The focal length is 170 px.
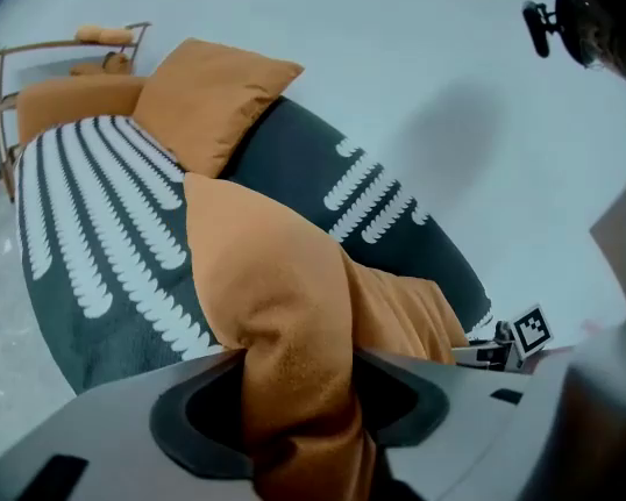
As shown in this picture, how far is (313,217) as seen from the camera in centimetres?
47.3

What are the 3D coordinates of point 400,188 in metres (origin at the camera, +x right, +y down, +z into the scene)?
(0.236, -0.168, 0.441)

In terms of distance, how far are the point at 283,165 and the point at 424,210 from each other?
406 millimetres

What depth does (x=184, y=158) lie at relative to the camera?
365 mm

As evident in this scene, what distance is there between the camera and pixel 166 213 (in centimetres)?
26.5

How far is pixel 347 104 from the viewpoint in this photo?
0.417 meters

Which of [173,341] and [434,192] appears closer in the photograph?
[173,341]

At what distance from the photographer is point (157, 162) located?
0.331 meters

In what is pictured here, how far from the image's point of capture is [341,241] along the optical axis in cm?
47.3

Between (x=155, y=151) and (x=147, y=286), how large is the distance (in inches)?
16.96

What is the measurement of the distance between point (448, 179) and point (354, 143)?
0.279 m

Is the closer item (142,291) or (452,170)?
(142,291)

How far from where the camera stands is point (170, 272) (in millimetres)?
204

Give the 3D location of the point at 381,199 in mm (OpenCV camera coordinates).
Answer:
(176, -134, 438)

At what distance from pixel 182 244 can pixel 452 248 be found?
0.660 meters

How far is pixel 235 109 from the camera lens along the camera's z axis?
32.8cm

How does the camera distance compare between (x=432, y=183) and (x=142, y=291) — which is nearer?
(x=142, y=291)
